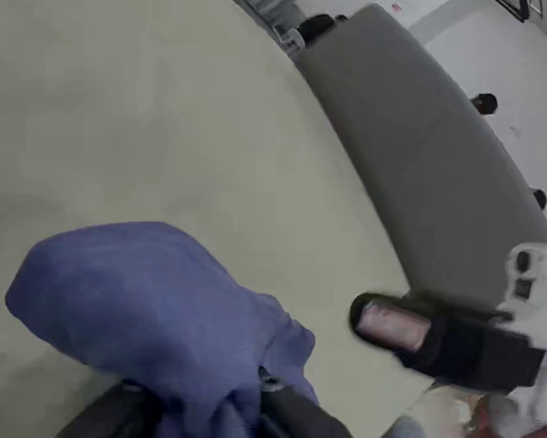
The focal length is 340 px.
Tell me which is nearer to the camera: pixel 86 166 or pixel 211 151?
pixel 86 166

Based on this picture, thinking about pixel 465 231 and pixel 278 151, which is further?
pixel 465 231

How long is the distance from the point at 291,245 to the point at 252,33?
2.997 feet

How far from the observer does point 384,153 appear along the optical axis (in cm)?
120.8

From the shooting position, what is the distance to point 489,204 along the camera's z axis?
3.154 feet

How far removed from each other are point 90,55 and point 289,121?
565 mm

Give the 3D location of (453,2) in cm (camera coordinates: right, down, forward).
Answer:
(443.7, -484.2, 632.7)

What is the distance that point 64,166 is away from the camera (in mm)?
199

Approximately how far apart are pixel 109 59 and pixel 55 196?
0.647ft

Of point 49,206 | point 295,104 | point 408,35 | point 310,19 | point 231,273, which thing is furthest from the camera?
point 310,19

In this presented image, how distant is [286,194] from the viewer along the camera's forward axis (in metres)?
0.53

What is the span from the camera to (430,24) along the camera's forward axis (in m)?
6.79

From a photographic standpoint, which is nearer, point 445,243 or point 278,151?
point 278,151

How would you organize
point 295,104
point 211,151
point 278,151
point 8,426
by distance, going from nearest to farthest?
point 8,426
point 211,151
point 278,151
point 295,104

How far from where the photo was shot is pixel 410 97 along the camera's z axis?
3.894 ft

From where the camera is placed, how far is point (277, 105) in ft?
2.56

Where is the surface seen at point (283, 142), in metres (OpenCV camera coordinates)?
(0.022, -0.148, 0.657)

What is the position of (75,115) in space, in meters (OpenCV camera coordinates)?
(-0.151, -0.082, 0.227)

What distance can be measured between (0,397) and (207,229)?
0.731 feet

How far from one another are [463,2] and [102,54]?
29.923 feet

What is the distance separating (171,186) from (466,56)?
8559mm

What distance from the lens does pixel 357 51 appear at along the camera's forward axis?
1368mm

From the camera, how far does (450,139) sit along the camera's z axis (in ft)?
3.52
